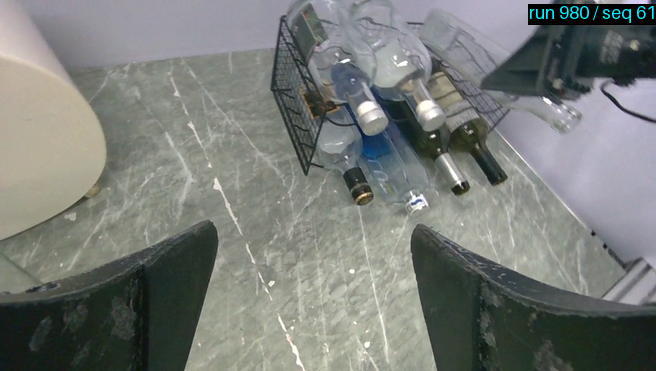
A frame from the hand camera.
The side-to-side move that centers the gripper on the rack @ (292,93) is 5.3 centimeters to the left.
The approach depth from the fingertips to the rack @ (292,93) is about 38.0 centimeters.
